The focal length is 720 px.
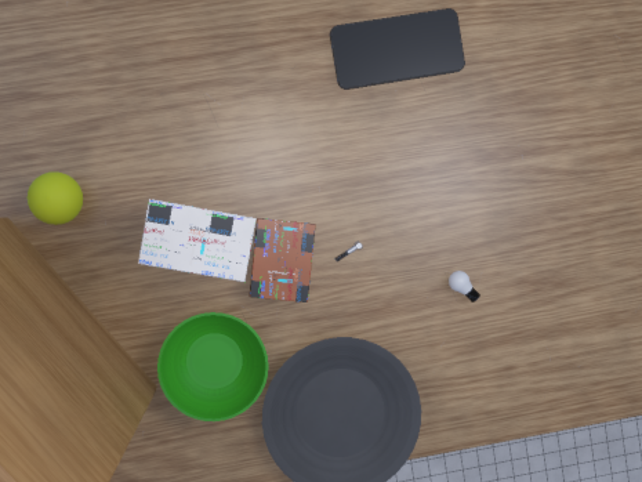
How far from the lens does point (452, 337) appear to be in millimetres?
855

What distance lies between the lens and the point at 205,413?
794 mm

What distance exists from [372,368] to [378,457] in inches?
4.15

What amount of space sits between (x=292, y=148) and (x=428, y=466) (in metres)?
1.181

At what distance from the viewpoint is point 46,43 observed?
2.617 ft

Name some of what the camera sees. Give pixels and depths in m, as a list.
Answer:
- plate (341, 416): 0.839 m
- box (282, 260): 0.803 m
- phone (396, 49): 0.832 m

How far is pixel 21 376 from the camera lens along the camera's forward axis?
1.699 ft

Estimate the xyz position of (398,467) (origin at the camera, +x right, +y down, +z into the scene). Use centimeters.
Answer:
(8.9, 26.1, 82.9)

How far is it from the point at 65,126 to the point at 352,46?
13.11 inches

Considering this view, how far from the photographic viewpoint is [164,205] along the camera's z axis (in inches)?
25.70

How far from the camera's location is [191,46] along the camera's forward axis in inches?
32.08

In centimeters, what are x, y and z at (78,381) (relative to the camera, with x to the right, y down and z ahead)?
(-20.6, 12.0, 61.0)

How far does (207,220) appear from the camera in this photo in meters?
0.657

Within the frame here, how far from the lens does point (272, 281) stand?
802 millimetres
